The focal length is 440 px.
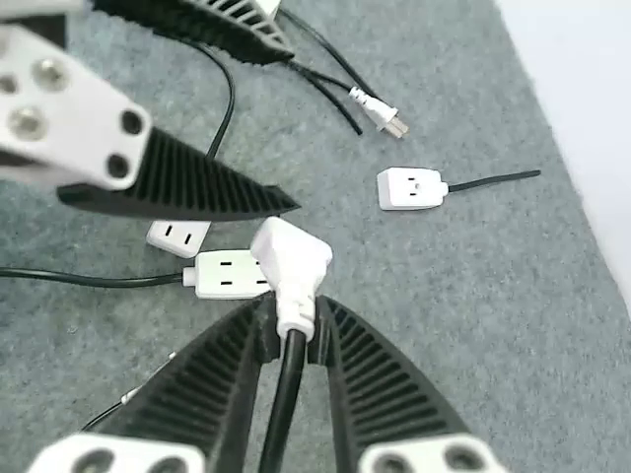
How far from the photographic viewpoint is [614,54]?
1.228 feet

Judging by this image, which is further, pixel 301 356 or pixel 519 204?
pixel 519 204

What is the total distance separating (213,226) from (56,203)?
0.089 meters

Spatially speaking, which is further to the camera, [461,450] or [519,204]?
[519,204]

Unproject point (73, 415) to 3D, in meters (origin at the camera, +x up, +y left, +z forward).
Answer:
(-0.099, 0.139, 0.246)

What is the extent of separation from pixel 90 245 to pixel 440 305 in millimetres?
254

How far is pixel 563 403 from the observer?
399mm

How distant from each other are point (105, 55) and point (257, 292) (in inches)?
6.90

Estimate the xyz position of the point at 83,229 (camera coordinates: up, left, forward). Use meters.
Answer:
(0.004, 0.141, 0.260)

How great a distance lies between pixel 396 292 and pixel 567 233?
20.6 cm

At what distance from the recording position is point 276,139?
1.044 ft

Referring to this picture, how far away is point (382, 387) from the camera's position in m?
0.093

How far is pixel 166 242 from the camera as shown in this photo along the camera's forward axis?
10.20 inches

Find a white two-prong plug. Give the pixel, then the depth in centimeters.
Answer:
(293, 258), 13.3 centimeters

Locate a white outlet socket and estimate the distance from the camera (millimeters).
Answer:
(227,274), 270 millimeters

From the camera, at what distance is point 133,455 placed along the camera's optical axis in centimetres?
6.9

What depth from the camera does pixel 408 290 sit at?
0.347m

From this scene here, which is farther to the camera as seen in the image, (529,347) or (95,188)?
(529,347)

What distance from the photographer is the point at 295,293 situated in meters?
0.126
